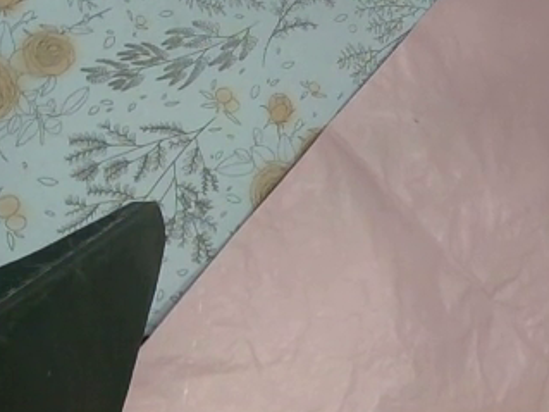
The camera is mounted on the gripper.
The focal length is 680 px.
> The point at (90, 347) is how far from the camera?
About 12.0 cm
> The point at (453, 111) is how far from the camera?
About 49.5 cm
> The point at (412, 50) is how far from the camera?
About 48.3 cm
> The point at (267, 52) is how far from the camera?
About 44.3 cm
